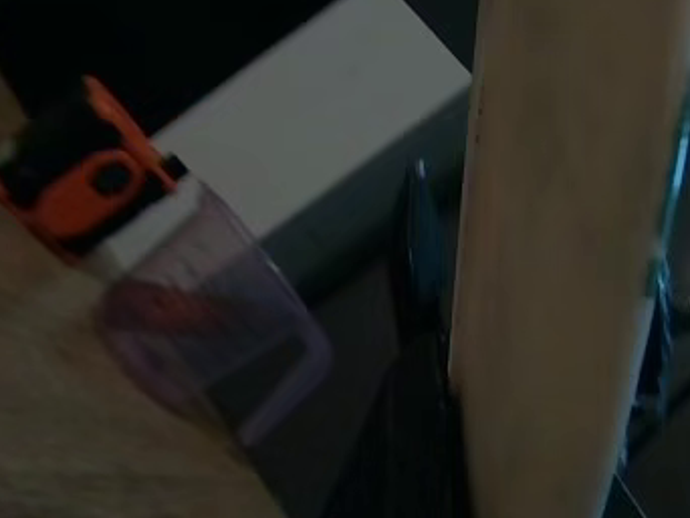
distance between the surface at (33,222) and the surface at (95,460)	19.4 cm
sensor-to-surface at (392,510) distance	7.0 cm
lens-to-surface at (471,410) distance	7.3 cm
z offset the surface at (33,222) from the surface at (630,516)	43.3 cm
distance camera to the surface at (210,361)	51.6 cm
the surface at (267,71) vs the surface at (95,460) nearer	the surface at (95,460)
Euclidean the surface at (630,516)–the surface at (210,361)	46.0 cm
